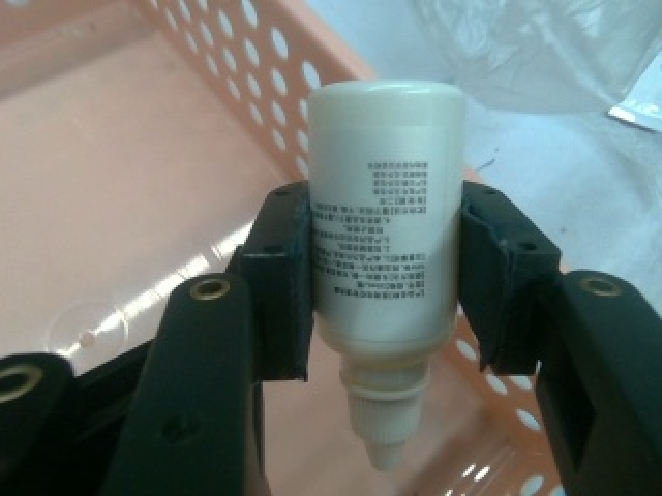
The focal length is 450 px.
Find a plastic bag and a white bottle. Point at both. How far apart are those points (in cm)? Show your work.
Plastic bag: pixel (549, 56), depth ≈ 23.2 cm
White bottle: pixel (385, 125), depth ≈ 8.8 cm
Gap in the image plane ≈ 12.1 cm
Depth gap = 23.2 - 8.8 = 14.4 cm
Distance = √(gap in the image plane² + depth gap²) = √(12.1² + 14.4²) = 18.8 cm
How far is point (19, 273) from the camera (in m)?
0.163
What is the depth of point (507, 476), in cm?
15.4
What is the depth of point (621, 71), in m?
0.235
